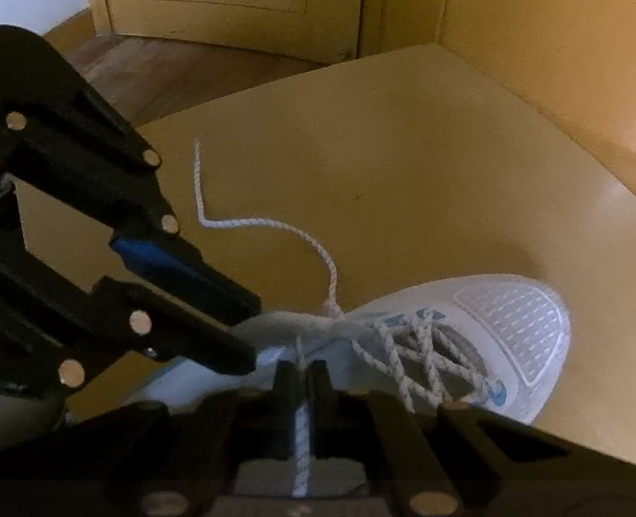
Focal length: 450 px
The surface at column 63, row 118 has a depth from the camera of 13.1 cm.
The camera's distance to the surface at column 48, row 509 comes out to 4.7 cm.
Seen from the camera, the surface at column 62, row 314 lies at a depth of 11.4 cm.
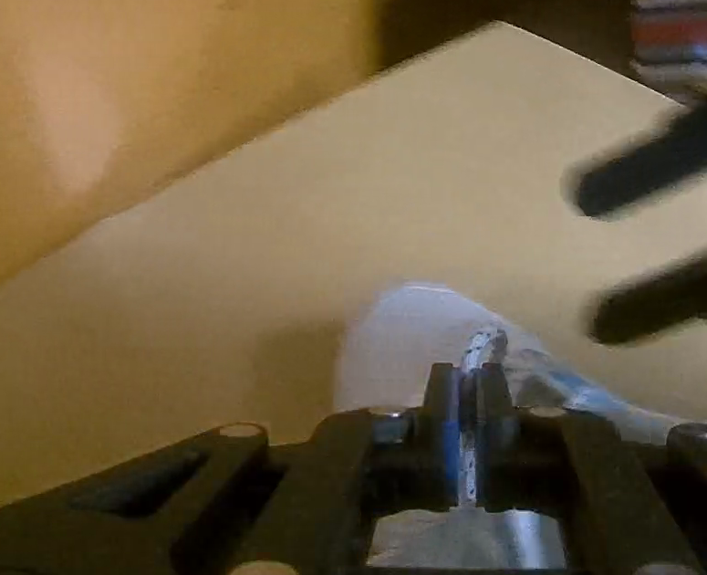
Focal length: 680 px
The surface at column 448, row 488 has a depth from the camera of 9.9 cm.
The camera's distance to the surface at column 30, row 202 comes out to 46.7 cm.
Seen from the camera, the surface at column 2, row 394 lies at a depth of 39.7 cm.
